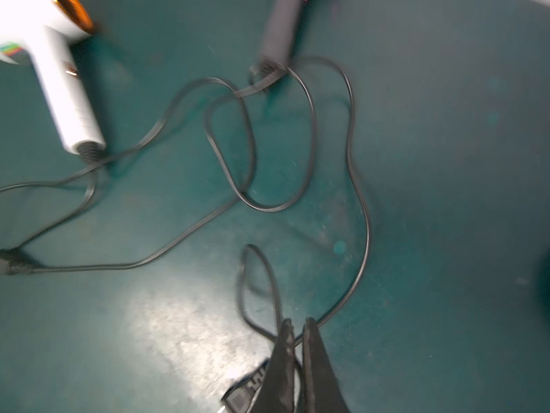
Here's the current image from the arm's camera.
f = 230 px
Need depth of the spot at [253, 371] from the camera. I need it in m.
0.239
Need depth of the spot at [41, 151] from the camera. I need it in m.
0.346
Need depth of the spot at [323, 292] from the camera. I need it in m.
0.242
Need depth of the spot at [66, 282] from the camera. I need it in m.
0.298
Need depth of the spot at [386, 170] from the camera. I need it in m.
0.255
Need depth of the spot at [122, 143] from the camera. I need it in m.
0.326
